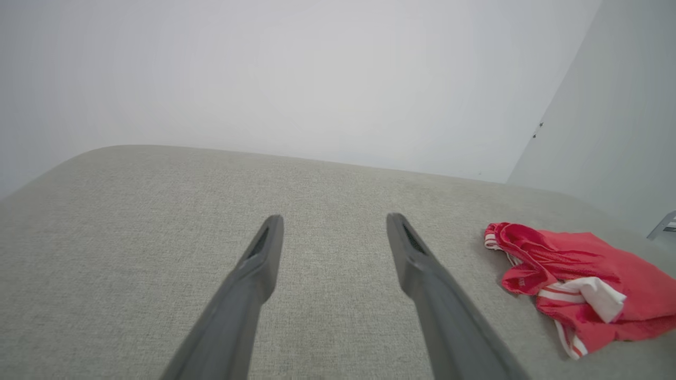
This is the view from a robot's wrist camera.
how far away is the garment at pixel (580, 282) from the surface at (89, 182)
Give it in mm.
597 millimeters
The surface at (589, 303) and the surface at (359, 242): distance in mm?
238 millimeters
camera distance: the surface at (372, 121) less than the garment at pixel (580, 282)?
No
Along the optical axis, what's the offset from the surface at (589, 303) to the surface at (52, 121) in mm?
322 millimeters
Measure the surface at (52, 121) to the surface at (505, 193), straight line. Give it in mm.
1002 millimeters
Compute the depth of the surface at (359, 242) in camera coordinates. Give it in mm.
301 millimeters
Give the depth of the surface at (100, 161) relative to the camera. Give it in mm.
405 millimeters
